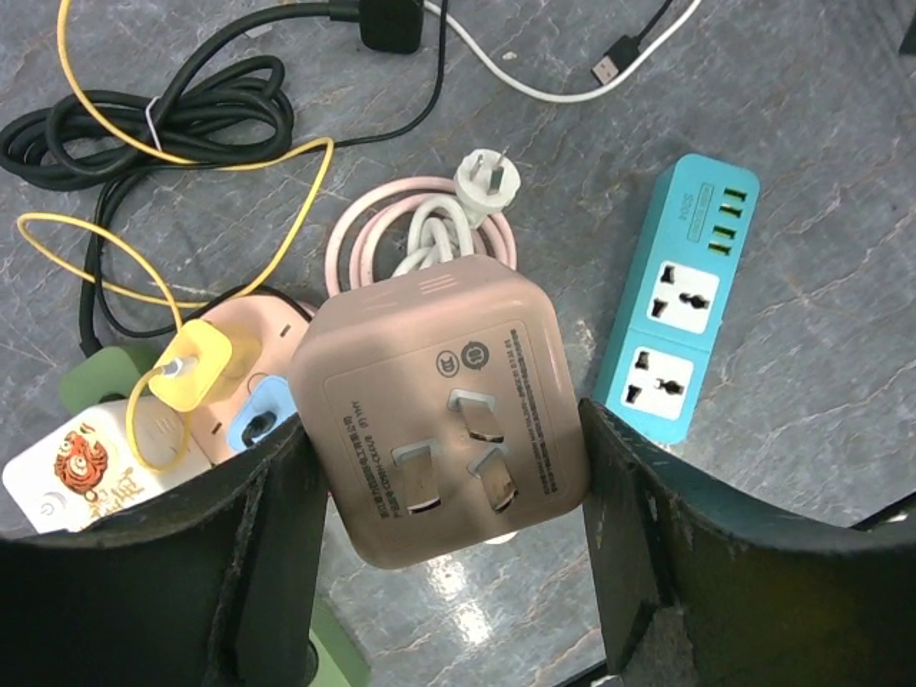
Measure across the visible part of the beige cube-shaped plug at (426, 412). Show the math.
Physical size ~ 5.4 cm
Endpoints: (317, 448), (565, 367)
Apparent size = sqrt((565 - 317)**2 + (448 - 367)**2) = 261 px
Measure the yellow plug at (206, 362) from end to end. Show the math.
Physical size ~ 4.4 cm
Endpoints: (176, 408), (228, 330)
Apparent size = sqrt((228 - 176)**2 + (408 - 330)**2) = 94 px
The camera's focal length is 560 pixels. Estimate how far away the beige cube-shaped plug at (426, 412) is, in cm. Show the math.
Depth = focal length * physical size / apparent size = 560 * 5.4 / 261 = 11.6 cm
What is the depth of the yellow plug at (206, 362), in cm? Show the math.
Depth = focal length * physical size / apparent size = 560 * 4.4 / 94 = 26.2 cm
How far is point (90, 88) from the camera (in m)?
0.33
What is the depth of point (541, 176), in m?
0.34
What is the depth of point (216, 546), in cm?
7.4
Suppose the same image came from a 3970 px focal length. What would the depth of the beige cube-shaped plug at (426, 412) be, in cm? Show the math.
Depth = focal length * physical size / apparent size = 3970 * 5.4 / 261 = 82.1 cm
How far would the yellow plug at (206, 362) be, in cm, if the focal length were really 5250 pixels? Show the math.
Depth = focal length * physical size / apparent size = 5250 * 4.4 / 94 = 245.7 cm
